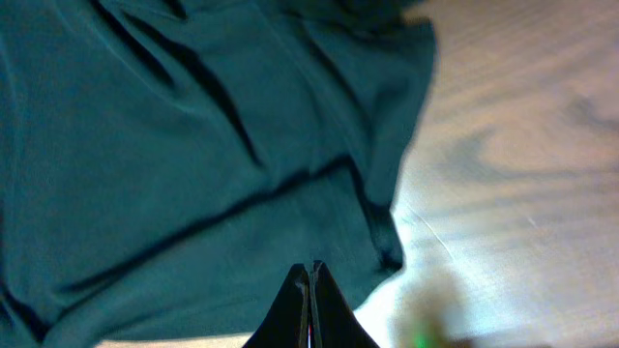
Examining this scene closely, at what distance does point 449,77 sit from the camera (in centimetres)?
20.4

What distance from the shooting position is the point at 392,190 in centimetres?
23.2

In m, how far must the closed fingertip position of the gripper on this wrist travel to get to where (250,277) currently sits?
0.19

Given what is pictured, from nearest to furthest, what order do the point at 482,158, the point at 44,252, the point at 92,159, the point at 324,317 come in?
the point at 324,317 → the point at 482,158 → the point at 92,159 → the point at 44,252

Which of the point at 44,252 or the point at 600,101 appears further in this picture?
the point at 44,252

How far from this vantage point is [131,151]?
0.830 ft

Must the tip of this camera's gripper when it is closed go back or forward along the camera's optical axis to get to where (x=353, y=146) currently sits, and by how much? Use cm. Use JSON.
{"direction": "forward", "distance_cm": 13.2}

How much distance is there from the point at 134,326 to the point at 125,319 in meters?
0.01

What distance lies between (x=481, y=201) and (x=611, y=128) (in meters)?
0.09

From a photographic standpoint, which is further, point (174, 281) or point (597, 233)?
point (174, 281)

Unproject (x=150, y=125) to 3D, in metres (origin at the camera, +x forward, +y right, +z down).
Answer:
(0.244, -0.122, -0.037)

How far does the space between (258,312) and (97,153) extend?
195 mm

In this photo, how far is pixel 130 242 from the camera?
0.907ft

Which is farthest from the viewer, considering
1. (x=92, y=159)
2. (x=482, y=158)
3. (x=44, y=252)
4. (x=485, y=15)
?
(x=44, y=252)

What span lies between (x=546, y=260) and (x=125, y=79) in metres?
0.34

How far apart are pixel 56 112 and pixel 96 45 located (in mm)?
69

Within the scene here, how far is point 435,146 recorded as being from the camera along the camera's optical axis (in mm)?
218

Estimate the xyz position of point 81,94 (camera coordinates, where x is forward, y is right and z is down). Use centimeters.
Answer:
(24.6, -17.8, -6.2)

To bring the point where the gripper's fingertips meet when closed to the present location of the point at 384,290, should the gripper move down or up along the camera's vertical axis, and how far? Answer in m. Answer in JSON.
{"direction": "down", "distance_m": 0.062}

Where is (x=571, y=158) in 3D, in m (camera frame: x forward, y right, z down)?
(0.206, 0.175, -0.010)

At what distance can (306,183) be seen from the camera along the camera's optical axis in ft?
0.79

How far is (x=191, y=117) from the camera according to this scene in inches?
9.31

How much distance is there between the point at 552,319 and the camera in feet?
0.79

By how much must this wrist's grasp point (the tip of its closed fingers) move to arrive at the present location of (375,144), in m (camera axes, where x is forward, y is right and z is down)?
(0.129, 0.049, -0.055)

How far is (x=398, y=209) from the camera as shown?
9.27 inches

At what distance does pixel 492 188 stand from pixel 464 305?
101 mm
